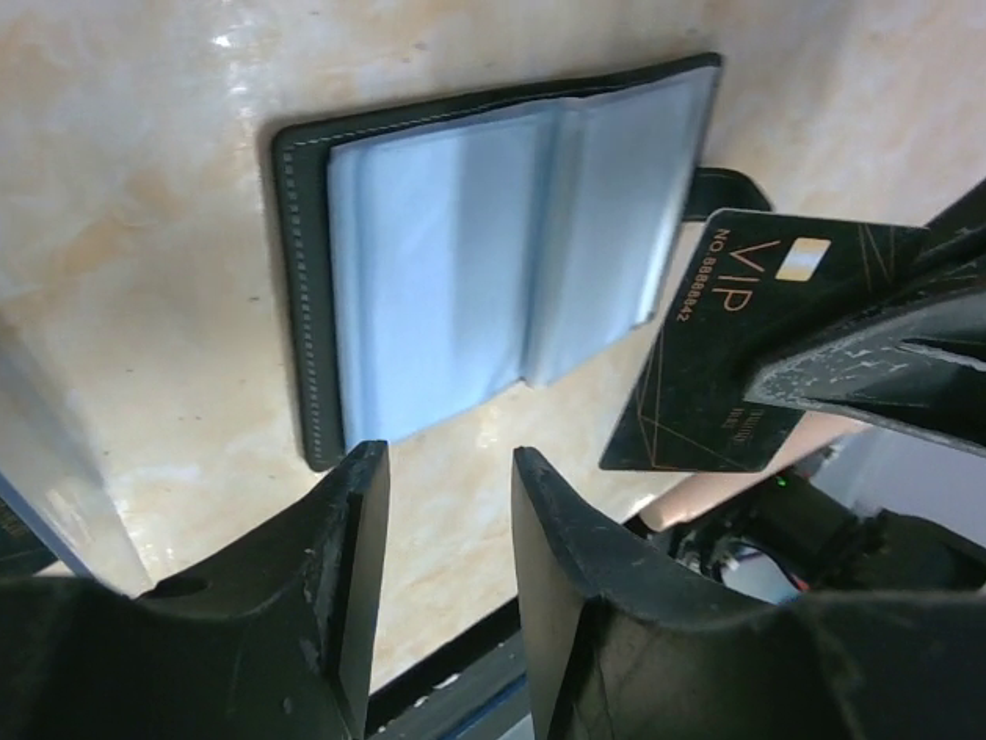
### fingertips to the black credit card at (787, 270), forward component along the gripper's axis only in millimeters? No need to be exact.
About 37 mm along the axis.

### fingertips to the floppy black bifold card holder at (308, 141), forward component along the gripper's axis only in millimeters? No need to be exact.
About 51 mm along the axis.

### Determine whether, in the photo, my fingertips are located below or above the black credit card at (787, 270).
In the photo, the fingertips are below the black credit card at (787, 270).

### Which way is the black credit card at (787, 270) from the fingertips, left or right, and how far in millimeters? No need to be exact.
About 78 mm right.

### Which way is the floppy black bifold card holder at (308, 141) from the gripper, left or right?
For the floppy black bifold card holder at (308, 141), it's left.

